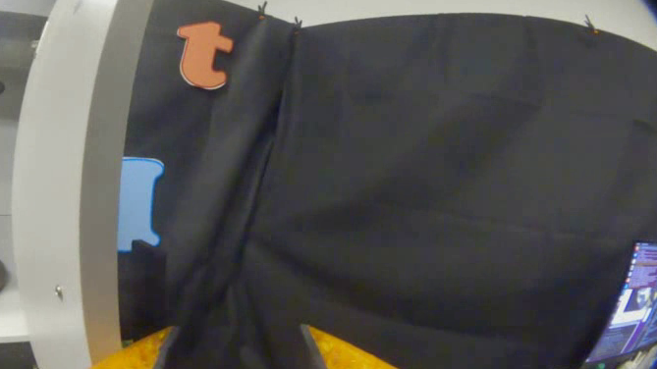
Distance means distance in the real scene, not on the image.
Prompt: Work out how far pixel (299, 211) is from pixel (297, 300). Tell me briefly.
Response: The distance is about 32.1 cm.

Prompt: Along the viewing direction, how far away is pixel (194, 219)? Tell me briefly.
Response: It's about 89.3 cm away.

Prompt: Please tell me the depth of pixel (461, 168) as seen from the camera. Tell me briefly.
Response: I'd say 78.0 cm.

Prompt: Camera distance of pixel (297, 300)? Tell me briefly.
Response: 93.9 cm or so.

Prompt: From the camera's point of view, is pixel (299, 211) more than 200 cm away?
Response: No

Prompt: How far does the camera sit from pixel (357, 150)? Tell me briefly.
Response: I'd say 89.8 cm.

Prompt: Tell me how far into the scene pixel (202, 140) sits, measured from the camera. Tell me briefly.
Response: Somewhere near 91.3 cm.

